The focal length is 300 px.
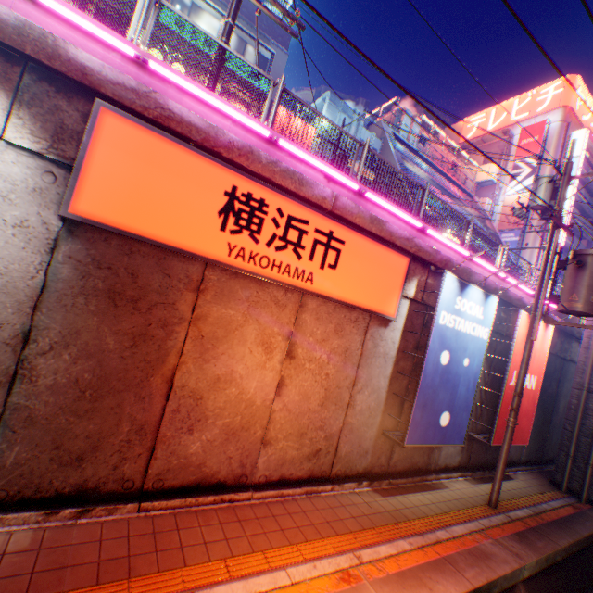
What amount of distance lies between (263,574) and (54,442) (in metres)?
3.53

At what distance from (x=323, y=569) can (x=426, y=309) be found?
6.14 metres

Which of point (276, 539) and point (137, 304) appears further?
point (276, 539)

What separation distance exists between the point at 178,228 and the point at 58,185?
1.56 metres

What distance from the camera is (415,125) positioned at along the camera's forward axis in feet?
99.6

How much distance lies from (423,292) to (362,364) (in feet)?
8.74

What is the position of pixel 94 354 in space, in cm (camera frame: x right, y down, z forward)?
(-297, 85, 438)

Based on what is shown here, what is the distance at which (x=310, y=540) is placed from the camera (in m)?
5.09

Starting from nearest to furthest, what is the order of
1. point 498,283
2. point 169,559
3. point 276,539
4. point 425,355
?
point 169,559, point 276,539, point 425,355, point 498,283

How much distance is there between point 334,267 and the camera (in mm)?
6246

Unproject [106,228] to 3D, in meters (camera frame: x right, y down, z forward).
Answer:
(-2.69, -0.96, 4.19)

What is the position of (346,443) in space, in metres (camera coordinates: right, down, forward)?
(1.18, 3.50, 7.06)

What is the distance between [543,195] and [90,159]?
19117 mm

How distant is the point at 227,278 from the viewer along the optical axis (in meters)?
5.27

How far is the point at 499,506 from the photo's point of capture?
8234 mm

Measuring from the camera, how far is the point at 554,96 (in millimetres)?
35438

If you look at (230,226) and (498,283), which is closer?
(230,226)

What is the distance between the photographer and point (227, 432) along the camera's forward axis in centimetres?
554

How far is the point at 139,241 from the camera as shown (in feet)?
14.9

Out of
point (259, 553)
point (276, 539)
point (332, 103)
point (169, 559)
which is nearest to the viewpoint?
point (169, 559)

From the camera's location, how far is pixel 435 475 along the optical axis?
8820mm

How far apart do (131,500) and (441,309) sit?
291 inches
